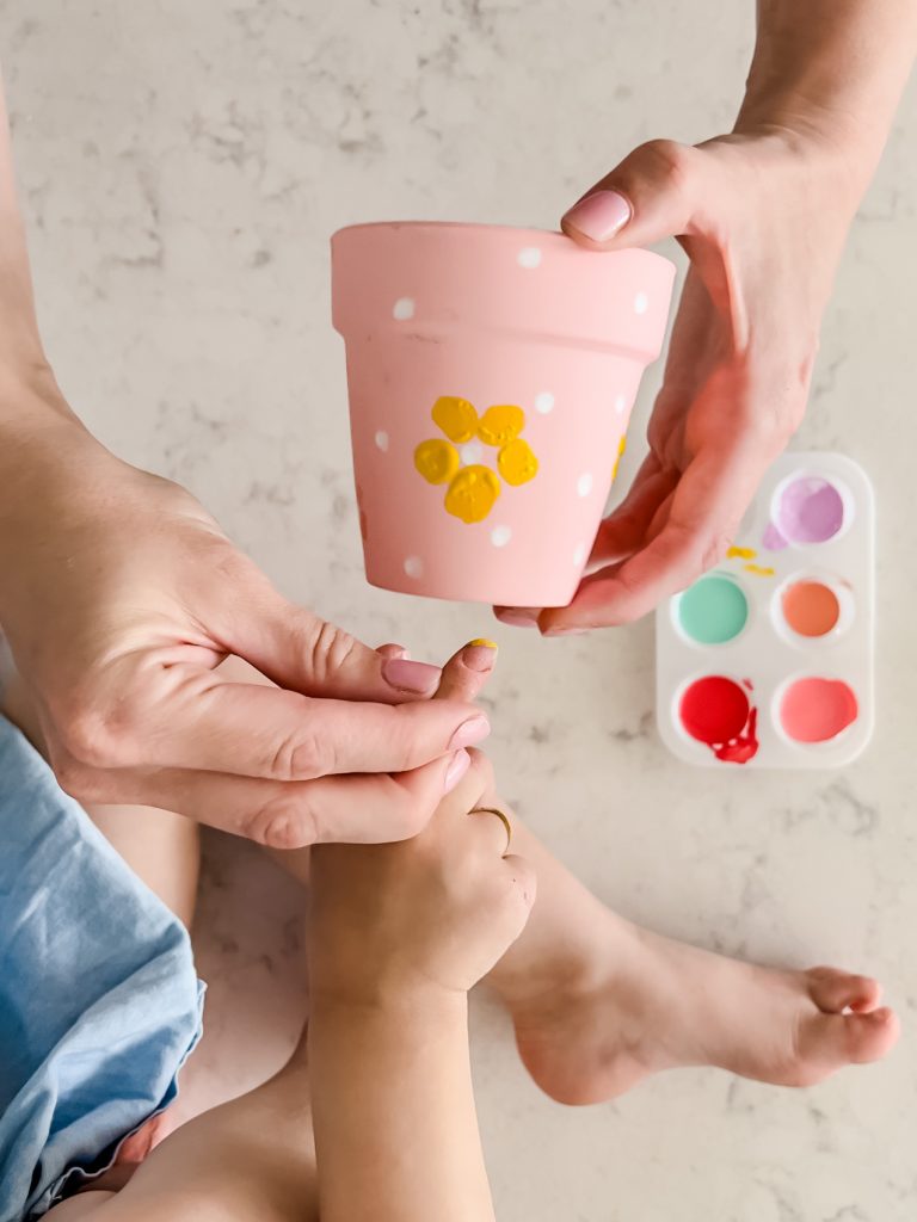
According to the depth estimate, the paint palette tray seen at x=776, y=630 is 0.756m from the camera.
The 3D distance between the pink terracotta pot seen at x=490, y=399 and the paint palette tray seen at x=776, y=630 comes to 0.277m.
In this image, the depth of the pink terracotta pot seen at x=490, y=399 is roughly 0.511m.
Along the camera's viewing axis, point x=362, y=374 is 0.525m out.
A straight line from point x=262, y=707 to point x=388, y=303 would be 0.109m long.
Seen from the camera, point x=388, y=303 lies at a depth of 0.507m.
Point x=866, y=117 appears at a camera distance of 0.578m.
